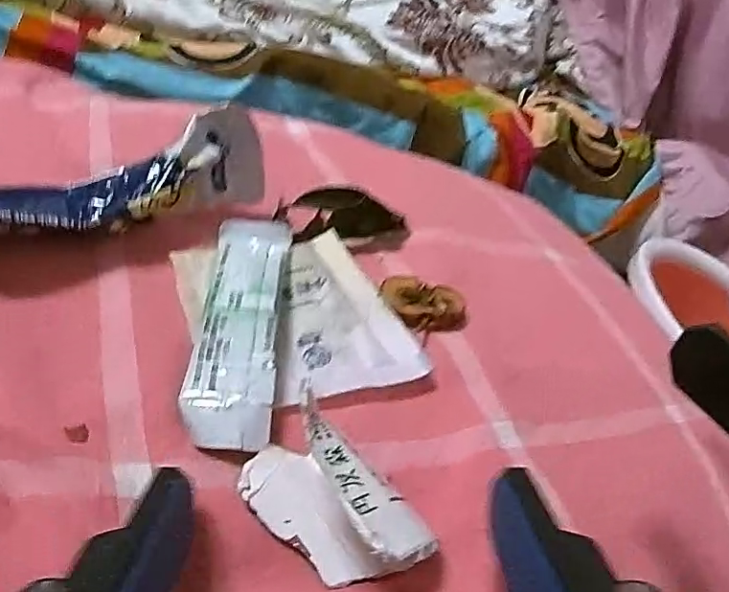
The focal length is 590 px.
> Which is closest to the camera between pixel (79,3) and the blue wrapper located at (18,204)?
The blue wrapper located at (18,204)
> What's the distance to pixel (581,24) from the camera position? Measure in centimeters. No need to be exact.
116 centimeters
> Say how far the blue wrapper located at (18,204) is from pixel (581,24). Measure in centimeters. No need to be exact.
130 centimeters
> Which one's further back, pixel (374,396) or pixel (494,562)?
Pixel (374,396)
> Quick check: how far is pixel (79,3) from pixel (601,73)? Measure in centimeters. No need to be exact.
99 centimeters
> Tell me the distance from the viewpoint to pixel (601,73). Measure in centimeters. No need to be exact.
111 centimeters
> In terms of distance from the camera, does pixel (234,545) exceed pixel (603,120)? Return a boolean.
False
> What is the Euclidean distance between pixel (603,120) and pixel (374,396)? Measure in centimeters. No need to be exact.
92 centimeters
